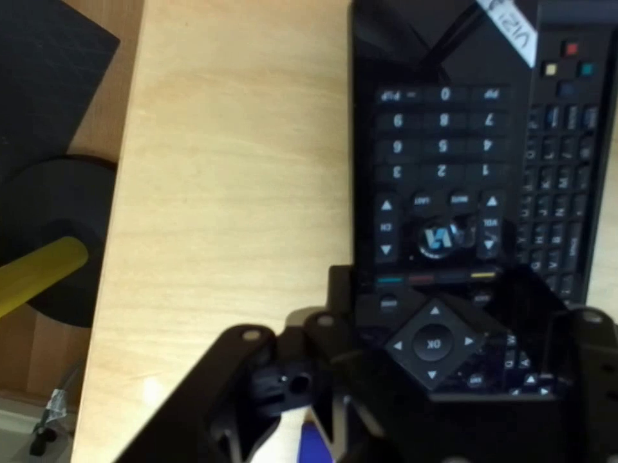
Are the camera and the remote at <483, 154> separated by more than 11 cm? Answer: Yep.
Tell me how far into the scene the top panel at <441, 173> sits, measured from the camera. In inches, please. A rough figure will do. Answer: About 6 in.
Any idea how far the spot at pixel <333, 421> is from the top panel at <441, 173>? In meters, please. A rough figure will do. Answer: About 0.08 m.
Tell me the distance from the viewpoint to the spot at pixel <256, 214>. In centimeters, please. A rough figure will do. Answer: About 18 cm.
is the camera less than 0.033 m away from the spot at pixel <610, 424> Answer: Nope.
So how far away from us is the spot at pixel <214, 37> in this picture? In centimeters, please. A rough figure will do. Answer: About 17 cm.
